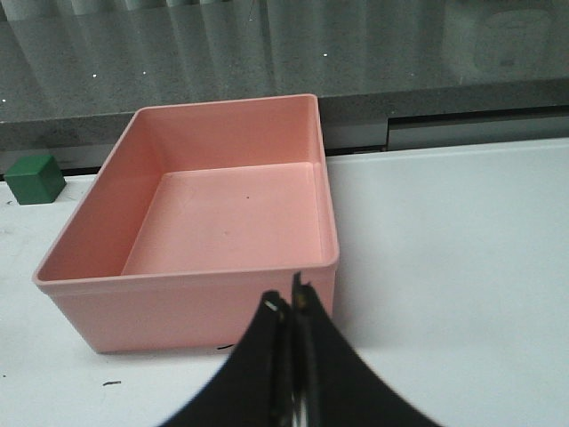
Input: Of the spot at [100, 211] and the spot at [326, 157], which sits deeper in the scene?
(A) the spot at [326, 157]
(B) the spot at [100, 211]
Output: A
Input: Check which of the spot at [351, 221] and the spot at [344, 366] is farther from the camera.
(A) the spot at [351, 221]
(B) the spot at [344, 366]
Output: A
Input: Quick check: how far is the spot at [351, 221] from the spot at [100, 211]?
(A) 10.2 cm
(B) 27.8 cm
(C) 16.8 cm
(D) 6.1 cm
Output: B
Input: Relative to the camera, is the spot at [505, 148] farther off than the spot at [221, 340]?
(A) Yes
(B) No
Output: A
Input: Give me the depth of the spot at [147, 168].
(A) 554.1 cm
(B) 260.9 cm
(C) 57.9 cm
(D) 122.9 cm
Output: C
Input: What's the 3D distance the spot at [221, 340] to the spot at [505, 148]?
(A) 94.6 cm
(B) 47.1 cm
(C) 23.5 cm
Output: B
